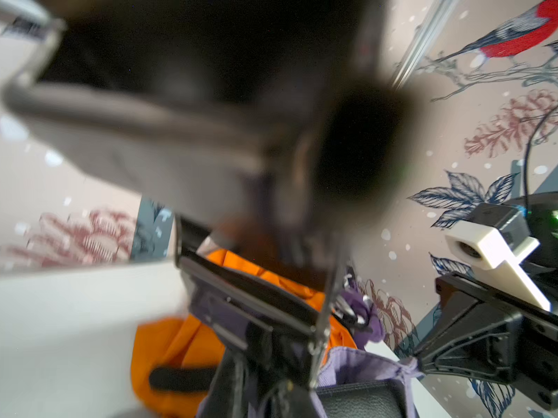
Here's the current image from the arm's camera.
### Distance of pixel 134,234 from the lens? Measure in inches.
20.8 in

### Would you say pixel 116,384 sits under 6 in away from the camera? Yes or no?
no

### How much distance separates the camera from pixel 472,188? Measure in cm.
63.2 cm

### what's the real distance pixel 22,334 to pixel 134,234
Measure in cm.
24.4 cm

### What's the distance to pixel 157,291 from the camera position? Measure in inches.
19.3 in

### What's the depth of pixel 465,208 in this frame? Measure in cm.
64.1 cm

